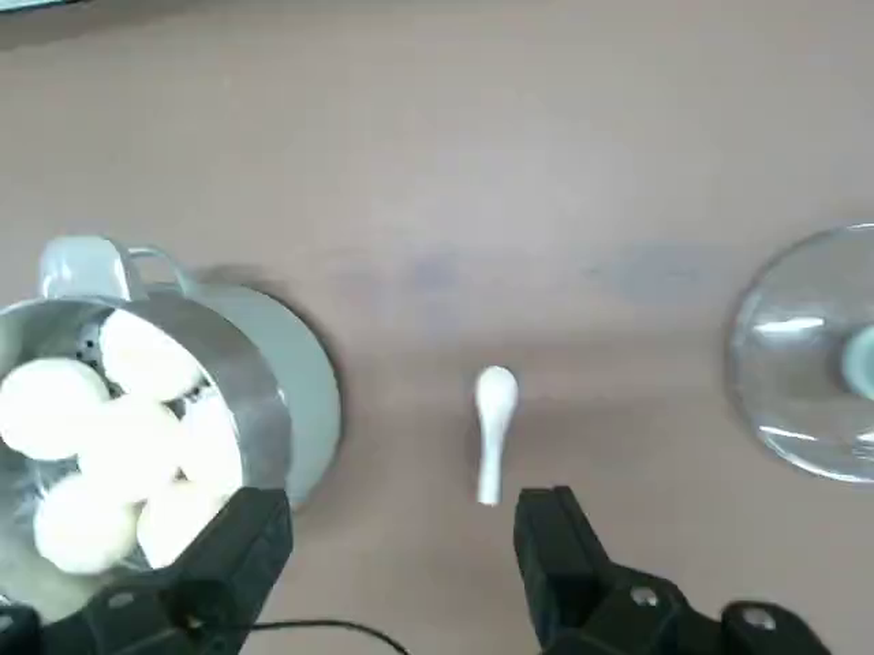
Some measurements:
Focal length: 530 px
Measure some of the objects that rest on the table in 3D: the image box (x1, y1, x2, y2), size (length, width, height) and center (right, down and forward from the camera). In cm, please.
1. white spoon: [475, 366, 519, 506]; [13.2, 3.9, 2.3]; [5.8, 10.3, 51.2] cm

